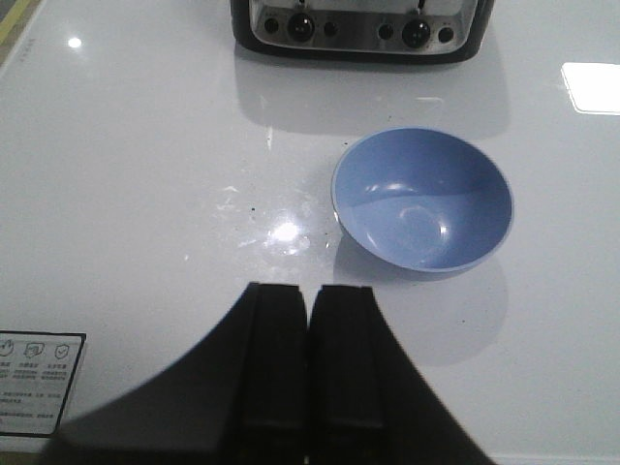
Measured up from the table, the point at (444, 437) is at 26.4 centimeters.
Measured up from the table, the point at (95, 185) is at 0.0 centimeters.
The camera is 33.9 centimeters above the table.
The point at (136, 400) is 26.6 centimeters above the table.
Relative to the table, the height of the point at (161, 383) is 26.2 centimeters.
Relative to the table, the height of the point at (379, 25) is 5.2 centimeters.
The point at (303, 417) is 26.2 centimeters above the table.
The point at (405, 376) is 25.5 centimeters above the table.
